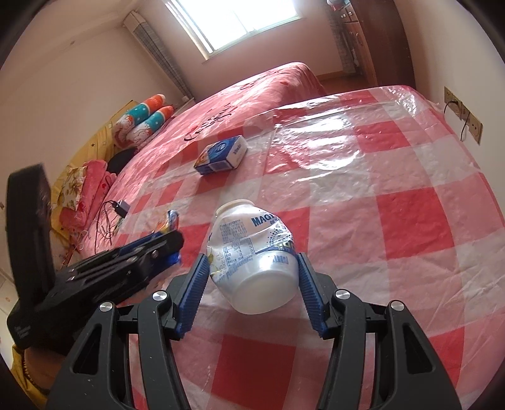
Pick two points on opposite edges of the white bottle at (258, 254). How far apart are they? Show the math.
Physical size ≈ 5.1 cm
Opposite edges: (210, 264), (293, 247)
Apparent size = √((293 − 210)² + (264 − 247)²) = 85 px
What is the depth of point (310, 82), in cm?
109.3
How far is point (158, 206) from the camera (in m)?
0.32
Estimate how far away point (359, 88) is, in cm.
137.8
